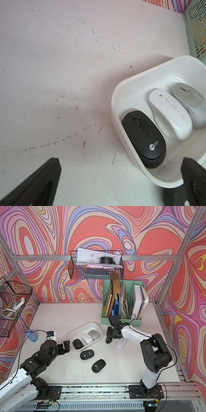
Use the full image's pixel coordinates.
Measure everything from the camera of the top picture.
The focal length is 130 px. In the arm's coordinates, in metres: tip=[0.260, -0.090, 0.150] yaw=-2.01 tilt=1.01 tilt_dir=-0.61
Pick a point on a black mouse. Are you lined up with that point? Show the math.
Black mouse: at (142, 138)
Going straight down, the gripper lands at: (97, 169)
Error right in the picture ≈ 0.070 m
Error up in the picture ≈ 0.042 m
Picture right, in the arm's axes = (cos(yaw), sin(yaw)) = (cos(-2.01), sin(-2.01)) = (-0.425, -0.905)
Picture up, in the arm's axes = (-sin(yaw), cos(yaw)) = (0.905, -0.425)
Move = error right × picture right + error up × picture up = 0.070 × (-0.425, -0.905) + 0.042 × (0.905, -0.425) = (0.008, -0.081) m
Target = tip + move = (0.260, -0.090) + (0.008, -0.081) = (0.268, -0.171) m
Distance to move = √(0.008² + (-0.081)²) = 0.081 m
Lined up (within 0.02 m)? 0.081 ≥ 0.02, so no
